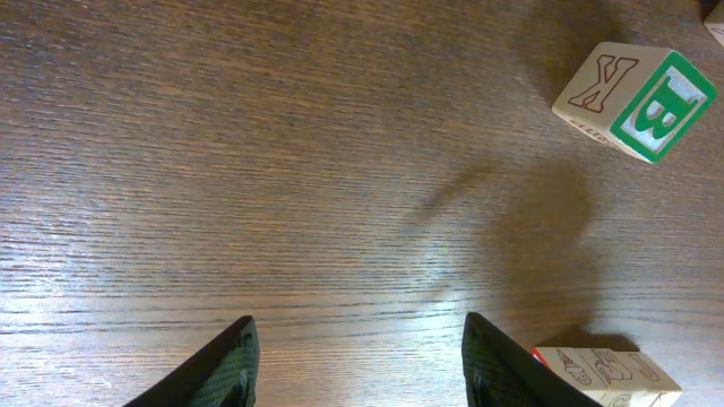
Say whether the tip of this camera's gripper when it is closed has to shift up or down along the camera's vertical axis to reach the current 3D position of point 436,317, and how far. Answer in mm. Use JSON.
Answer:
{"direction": "down", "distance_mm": 26}

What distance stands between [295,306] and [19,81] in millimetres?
127

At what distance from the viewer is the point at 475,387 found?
0.085 meters

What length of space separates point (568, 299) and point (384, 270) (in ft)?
0.377

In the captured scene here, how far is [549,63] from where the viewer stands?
0.456ft

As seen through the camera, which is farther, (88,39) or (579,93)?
(579,93)

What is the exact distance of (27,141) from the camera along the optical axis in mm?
118

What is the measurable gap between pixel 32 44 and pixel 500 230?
0.605 feet

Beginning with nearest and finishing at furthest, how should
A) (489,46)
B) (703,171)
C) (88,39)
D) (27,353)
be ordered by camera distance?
1. (88,39)
2. (489,46)
3. (27,353)
4. (703,171)

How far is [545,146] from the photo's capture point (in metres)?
0.156

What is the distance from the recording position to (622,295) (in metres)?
0.216

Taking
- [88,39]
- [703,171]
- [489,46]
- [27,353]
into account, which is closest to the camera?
[88,39]

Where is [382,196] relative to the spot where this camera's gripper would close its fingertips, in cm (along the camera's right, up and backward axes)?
(0.9, 3.7, -5.7)

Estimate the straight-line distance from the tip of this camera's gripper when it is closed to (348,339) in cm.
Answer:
10.0

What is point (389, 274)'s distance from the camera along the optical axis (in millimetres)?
173

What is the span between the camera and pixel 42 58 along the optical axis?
10.8cm

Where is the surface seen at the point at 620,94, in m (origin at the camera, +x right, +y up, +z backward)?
(0.087, 0.037, -0.122)

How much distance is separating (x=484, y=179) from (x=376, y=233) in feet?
0.172

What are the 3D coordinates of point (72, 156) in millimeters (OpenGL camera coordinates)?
(-98, 16, -123)

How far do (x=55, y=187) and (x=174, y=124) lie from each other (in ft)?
0.156

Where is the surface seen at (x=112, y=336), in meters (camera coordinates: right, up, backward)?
(-0.110, -0.058, -0.160)

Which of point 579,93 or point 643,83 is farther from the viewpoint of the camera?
point 579,93

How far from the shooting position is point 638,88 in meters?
0.118

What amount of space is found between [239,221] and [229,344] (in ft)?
0.247

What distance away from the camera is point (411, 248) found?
16.8 centimetres

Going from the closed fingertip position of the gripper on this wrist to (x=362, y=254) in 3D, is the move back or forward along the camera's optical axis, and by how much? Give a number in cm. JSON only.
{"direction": "forward", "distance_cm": 7.0}
